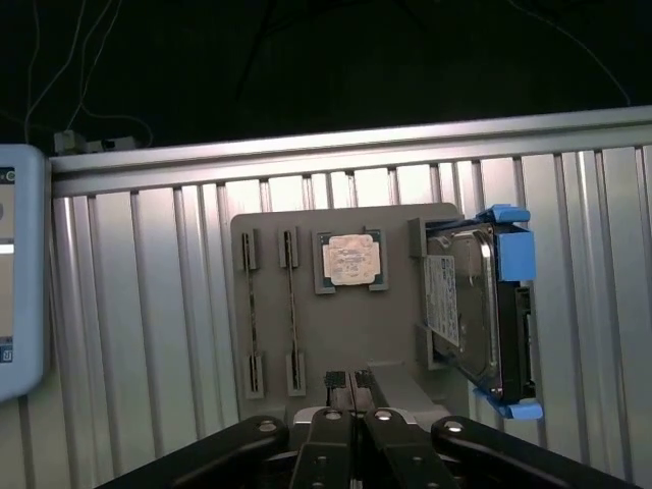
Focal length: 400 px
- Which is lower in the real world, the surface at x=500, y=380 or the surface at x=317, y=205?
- The surface at x=317, y=205
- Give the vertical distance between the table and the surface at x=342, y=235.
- Approximately 0.9 inches
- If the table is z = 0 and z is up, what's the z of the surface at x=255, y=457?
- Approximately 11.0 inches
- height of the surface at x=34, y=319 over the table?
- Approximately 1.3 inches
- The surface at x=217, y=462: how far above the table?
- Approximately 11.3 inches
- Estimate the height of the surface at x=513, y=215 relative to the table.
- Approximately 6.4 inches
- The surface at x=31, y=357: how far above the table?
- Approximately 1.4 inches
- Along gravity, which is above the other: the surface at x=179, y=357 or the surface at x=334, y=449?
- The surface at x=334, y=449
